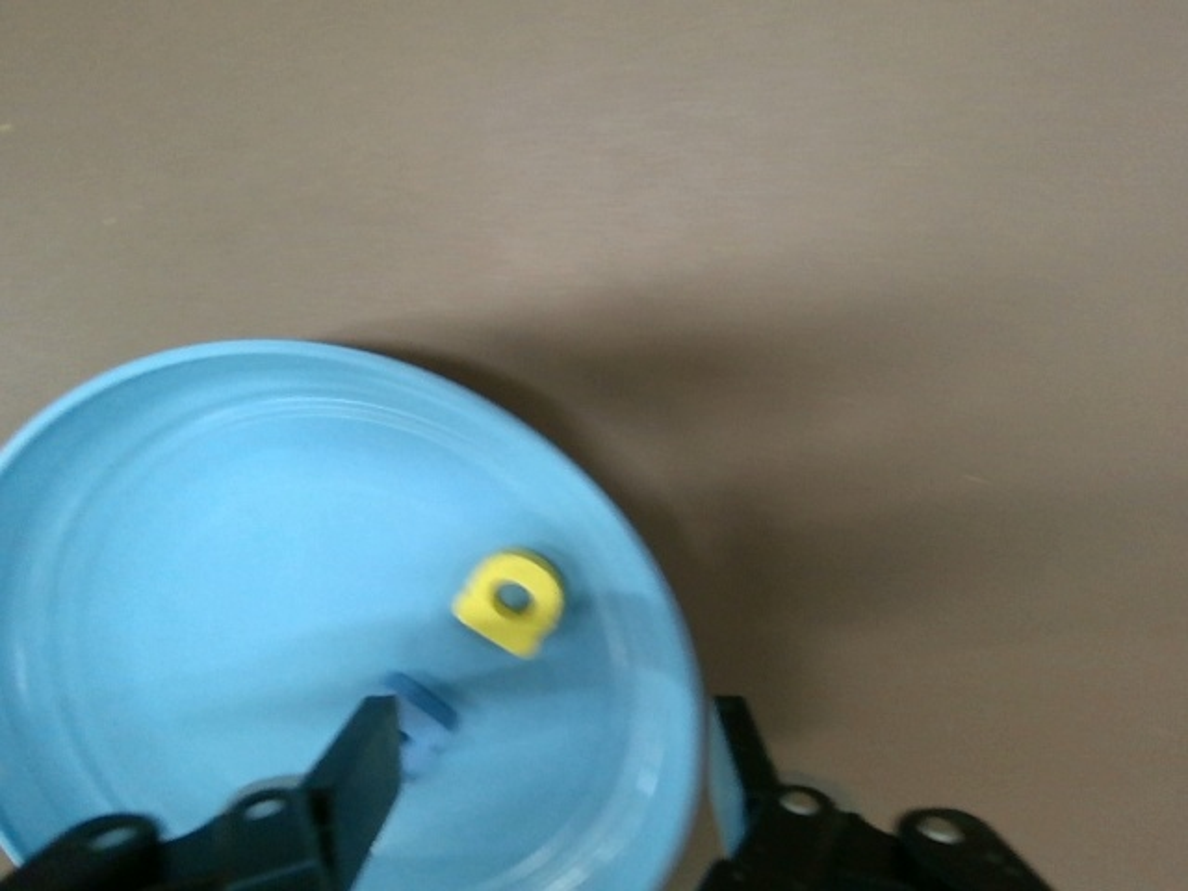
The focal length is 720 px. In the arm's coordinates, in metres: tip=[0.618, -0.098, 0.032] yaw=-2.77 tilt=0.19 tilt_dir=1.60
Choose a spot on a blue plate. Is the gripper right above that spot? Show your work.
Blue plate: pixel (184, 539)
Where the gripper would land: (567, 662)
Gap right in the image ≈ -0.101 m
Gap up in the image ≈ 0.033 m
Image right, in the arm's axes = (cos(yaw), sin(yaw)) = (cos(-2.77), sin(-2.77)) = (-0.932, -0.363)
Image up, in the arm's axes = (-sin(yaw), cos(yaw)) = (0.363, -0.932)
Move = gap right × image right + gap up × image up = -0.101 × (-0.932, -0.363) + 0.033 × (0.363, -0.932) = (0.106, 0.006) m
Target = tip + move = (0.618, -0.098) + (0.106, 0.006) = (0.724, -0.092) m
Distance to move = √(0.106² + 0.006²) = 0.106 m
Lined up (within 0.02 m)? 0.106 ≥ 0.02, so no
